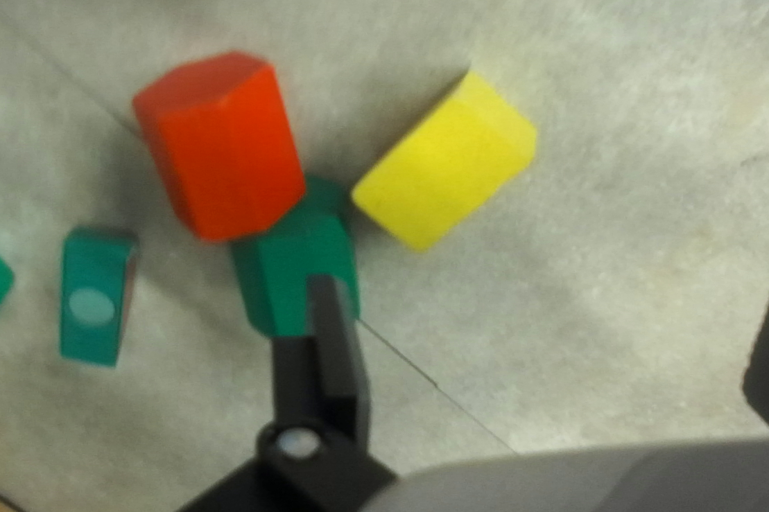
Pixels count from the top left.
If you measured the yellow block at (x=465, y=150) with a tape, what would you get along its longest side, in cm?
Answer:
5
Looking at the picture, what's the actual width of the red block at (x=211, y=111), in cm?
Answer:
4
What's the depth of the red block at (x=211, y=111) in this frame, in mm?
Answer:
191
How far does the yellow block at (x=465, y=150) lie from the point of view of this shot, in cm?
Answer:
19
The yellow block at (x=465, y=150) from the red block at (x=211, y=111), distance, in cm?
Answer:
7
